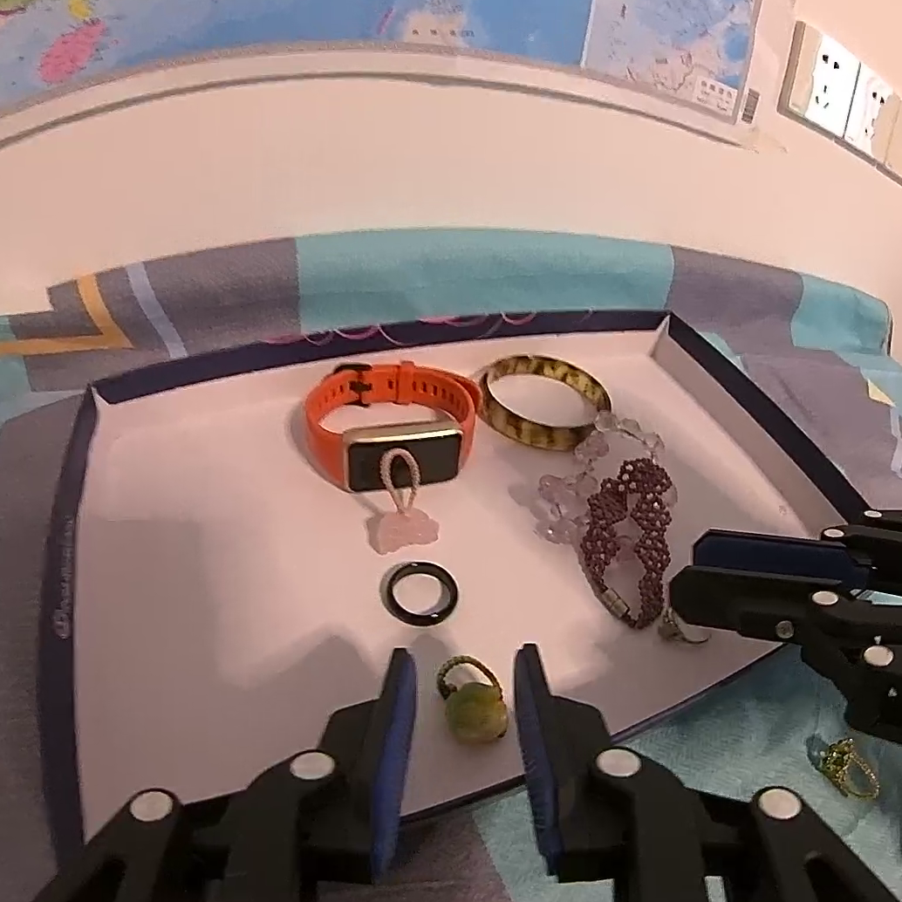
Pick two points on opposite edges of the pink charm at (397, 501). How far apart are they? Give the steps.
True size ≈ 3.2 cm
Edge pixels: (385, 453), (408, 545)
Apparent size = √((408 − 385)² + (545 − 453)²) = 95 px
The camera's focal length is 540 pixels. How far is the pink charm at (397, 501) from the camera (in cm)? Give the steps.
Depth = focal length × true size ÷ apparent size = 540 × 3.2 ÷ 95 = 18.2 cm
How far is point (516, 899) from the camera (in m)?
0.11
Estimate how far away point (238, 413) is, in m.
0.21
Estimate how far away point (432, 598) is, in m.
0.17
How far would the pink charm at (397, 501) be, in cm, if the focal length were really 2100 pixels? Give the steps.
Depth = focal length × true size ÷ apparent size = 2100 × 3.2 ÷ 95 = 70.7 cm
